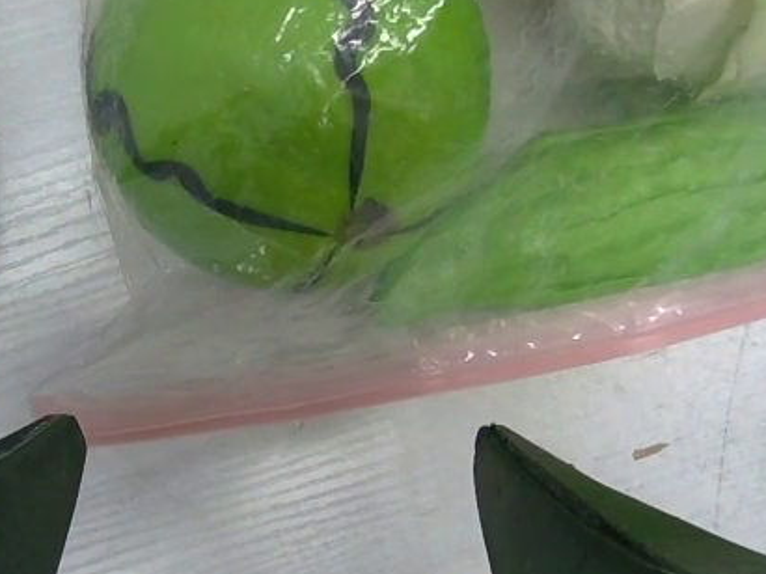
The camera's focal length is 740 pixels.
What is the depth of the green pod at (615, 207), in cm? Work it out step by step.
Physical span ≈ 3.8 cm
Endpoints: (599, 129), (632, 286)
Apparent span = sqrt((632 - 599)^2 + (286 - 129)^2) = 160 px
Distance from the camera = focal length * physical span / apparent span = 740 * 3.8 / 160 = 17.6 cm
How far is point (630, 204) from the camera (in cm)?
16.8
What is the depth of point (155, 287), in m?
0.198
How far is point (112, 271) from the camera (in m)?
0.196
